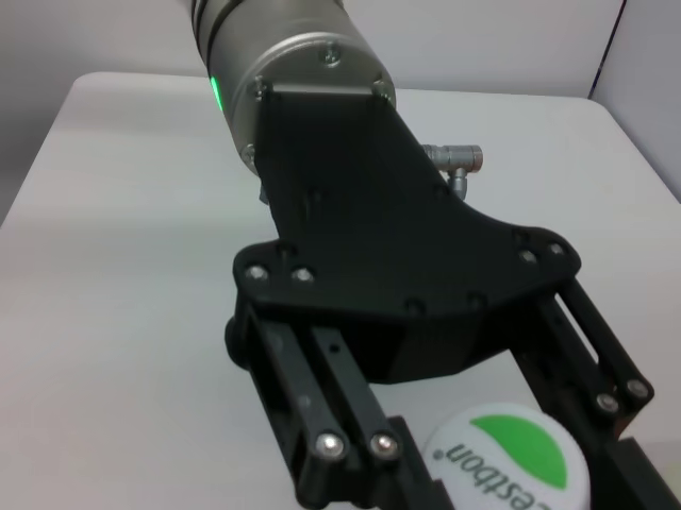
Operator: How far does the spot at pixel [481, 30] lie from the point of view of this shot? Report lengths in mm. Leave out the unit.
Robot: 717
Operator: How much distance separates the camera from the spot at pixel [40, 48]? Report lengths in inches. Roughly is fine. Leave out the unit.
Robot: 27
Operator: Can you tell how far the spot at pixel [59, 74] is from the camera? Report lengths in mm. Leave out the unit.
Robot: 697
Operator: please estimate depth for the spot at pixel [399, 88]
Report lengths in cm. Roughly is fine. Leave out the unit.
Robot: 74
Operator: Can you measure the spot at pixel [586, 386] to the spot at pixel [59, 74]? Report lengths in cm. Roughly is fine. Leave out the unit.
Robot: 70
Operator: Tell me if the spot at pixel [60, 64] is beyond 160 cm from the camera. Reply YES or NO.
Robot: NO
